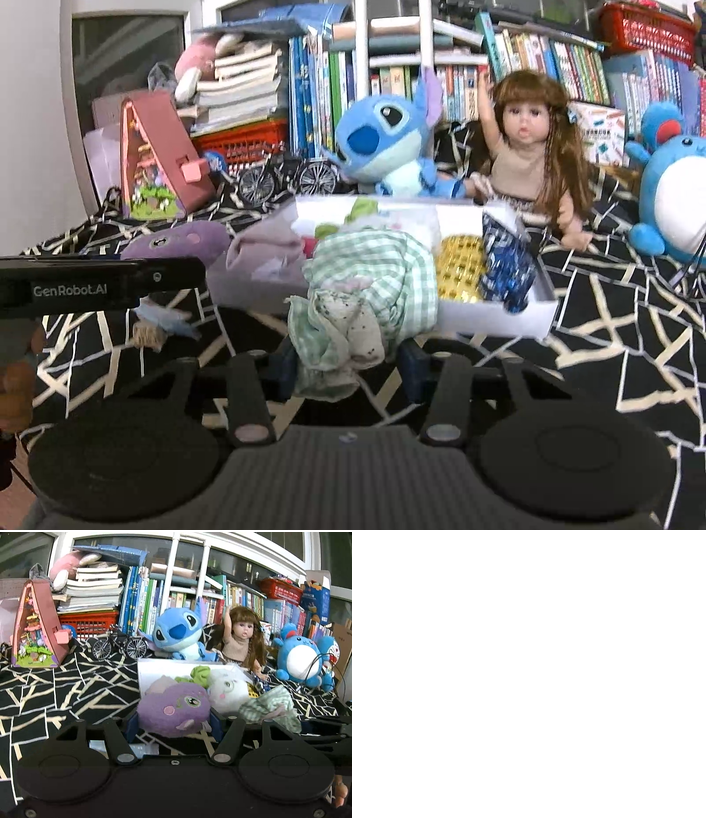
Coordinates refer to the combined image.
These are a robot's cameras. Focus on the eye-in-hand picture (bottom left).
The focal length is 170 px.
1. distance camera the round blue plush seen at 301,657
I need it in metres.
0.47 m
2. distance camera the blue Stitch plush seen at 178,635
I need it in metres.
0.44 m
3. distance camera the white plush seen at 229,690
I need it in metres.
0.28 m
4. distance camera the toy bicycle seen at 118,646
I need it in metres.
0.49 m
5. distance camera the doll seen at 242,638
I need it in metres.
0.50 m
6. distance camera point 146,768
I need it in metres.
0.05 m
